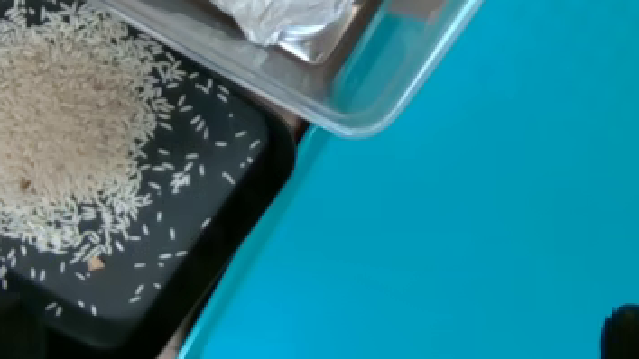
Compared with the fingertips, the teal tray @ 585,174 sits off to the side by 16 cm right.
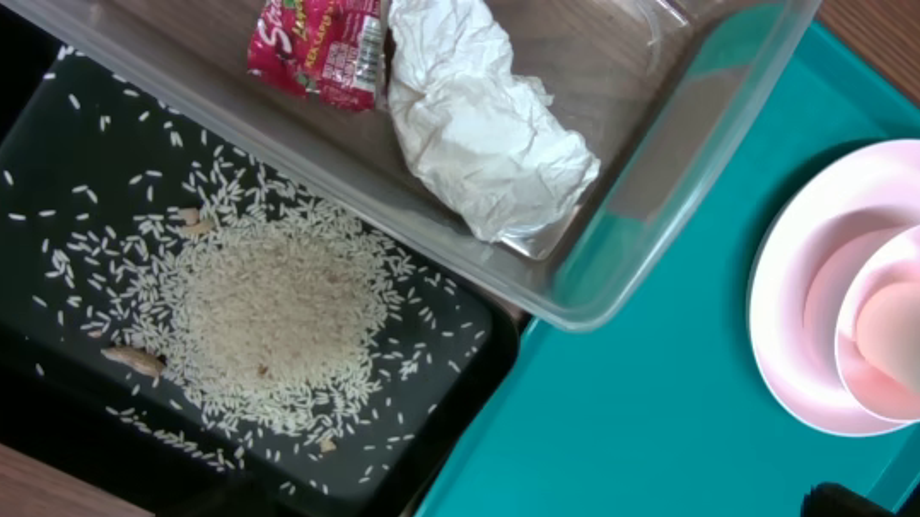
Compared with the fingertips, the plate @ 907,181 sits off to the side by 22 cm right.
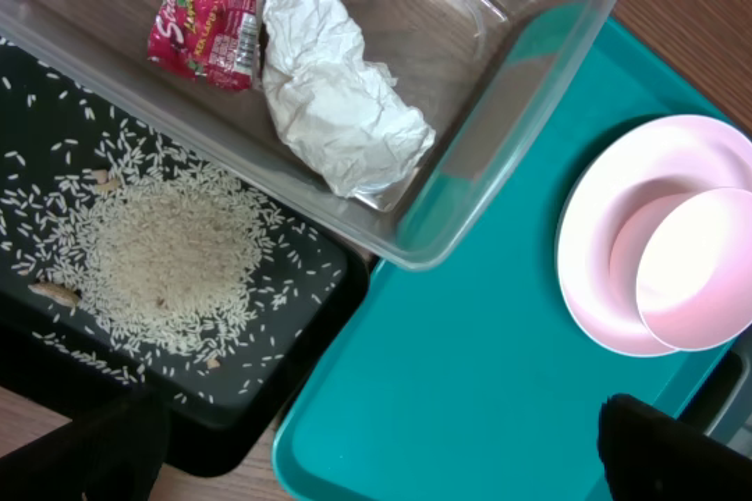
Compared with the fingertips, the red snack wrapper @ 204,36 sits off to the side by 10 cm left.
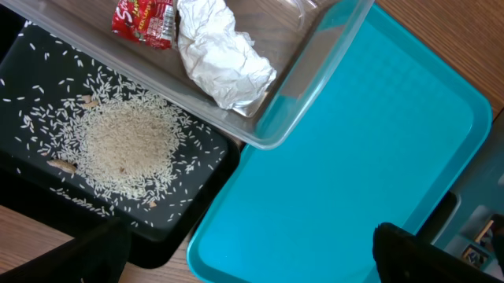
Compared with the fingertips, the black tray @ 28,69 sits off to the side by 23 cm left.
